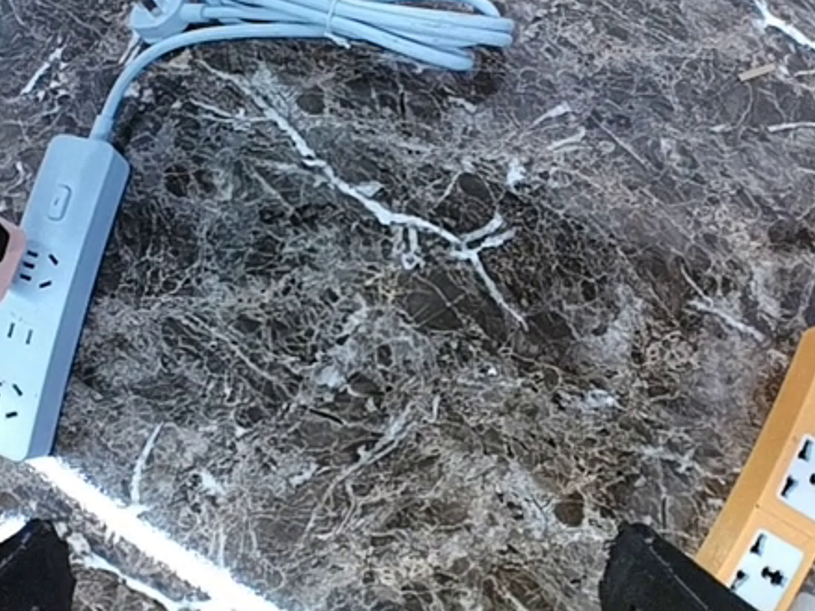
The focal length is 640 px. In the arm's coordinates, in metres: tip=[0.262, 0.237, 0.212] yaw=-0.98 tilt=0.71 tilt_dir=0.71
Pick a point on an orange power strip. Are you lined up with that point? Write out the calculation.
Orange power strip: pixel (808, 467)
Going straight down, the gripper lands at: (384, 465)
Error right in the picture ≈ 0.206 m
Error up in the picture ≈ -0.016 m
Picture right, in the arm's axes = (cos(yaw), sin(yaw)) = (cos(-0.98), sin(-0.98)) = (0.557, -0.830)
Picture up, in the arm's axes = (-sin(yaw), cos(yaw)) = (0.830, 0.557)
Move = error right × picture right + error up × picture up = 0.206 × (0.557, -0.830) + (-0.016) × (0.830, 0.557) = (0.101, -0.180) m
New position = tip + move = (0.262, 0.237) + (0.101, -0.180) = (0.363, 0.057) m
Length of the move = √(0.101² + (-0.180)²) = 0.206 m
Lined up (within 0.02 m)? 0.206 ≥ 0.02, so no
